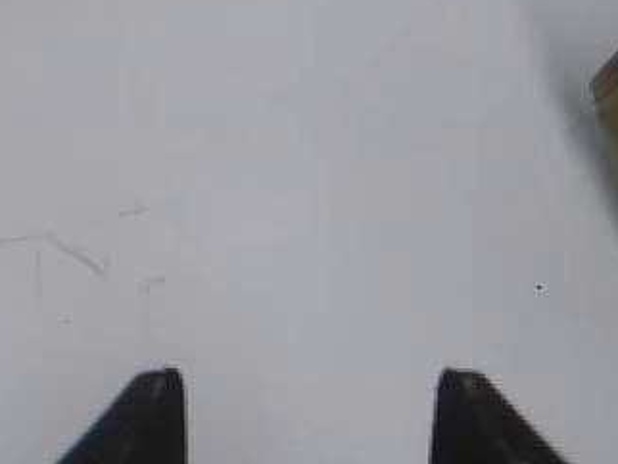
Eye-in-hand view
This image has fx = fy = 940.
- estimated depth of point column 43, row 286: 408 mm.
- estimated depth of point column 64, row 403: 372 mm.
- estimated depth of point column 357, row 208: 438 mm.
